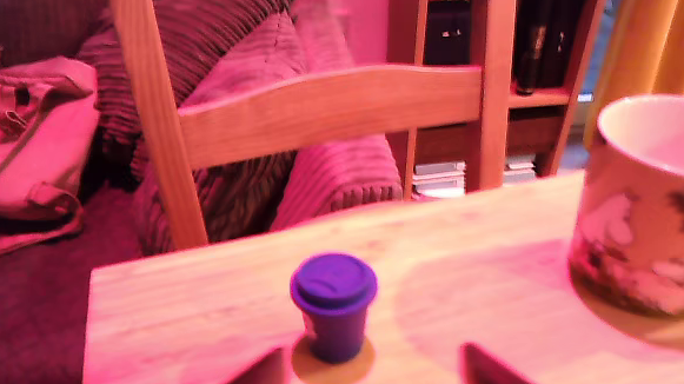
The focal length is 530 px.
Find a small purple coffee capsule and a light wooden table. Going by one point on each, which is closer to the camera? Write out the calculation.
Small purple coffee capsule: at (333, 305), depth ≈ 20.6 cm
Light wooden table: at (205, 310), depth ≈ 26.4 cm
Comparison: 20.6 < 26.4
Answer: small purple coffee capsule
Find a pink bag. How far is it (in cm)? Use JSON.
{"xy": [28, 146], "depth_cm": 85.4}
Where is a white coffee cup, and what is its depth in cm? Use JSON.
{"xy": [661, 203], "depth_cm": 21.8}
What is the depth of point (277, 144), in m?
0.452
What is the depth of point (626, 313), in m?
0.257
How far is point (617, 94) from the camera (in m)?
1.571
